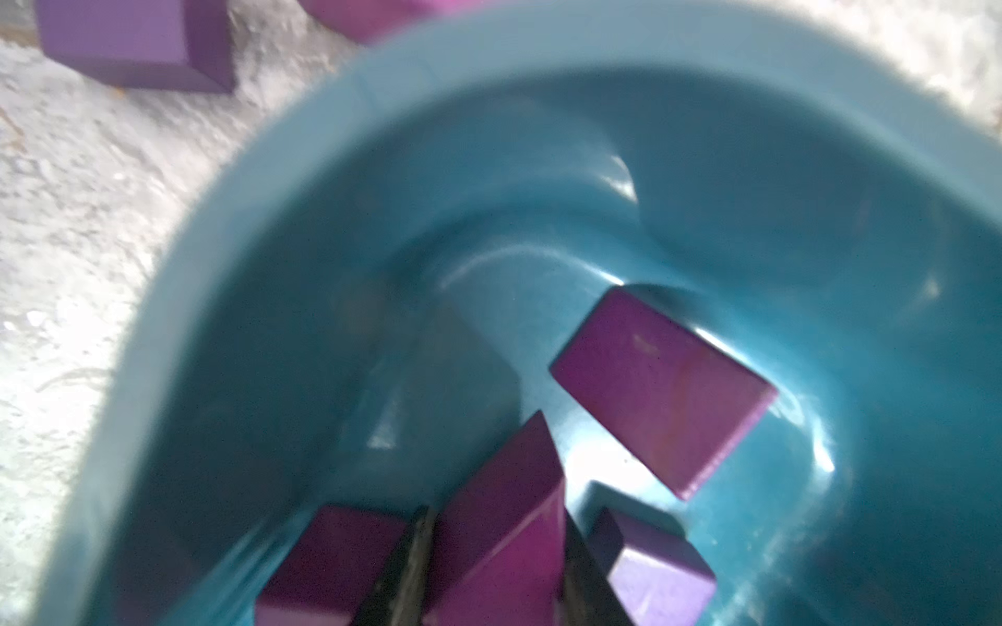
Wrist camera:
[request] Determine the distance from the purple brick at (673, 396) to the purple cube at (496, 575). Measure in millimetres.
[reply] About 49 millimetres
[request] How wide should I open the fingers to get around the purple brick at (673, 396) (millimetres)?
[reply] About 27 millimetres
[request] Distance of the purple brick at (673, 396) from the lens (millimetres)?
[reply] About 75 millimetres
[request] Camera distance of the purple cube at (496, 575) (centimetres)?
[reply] About 6.8 centimetres
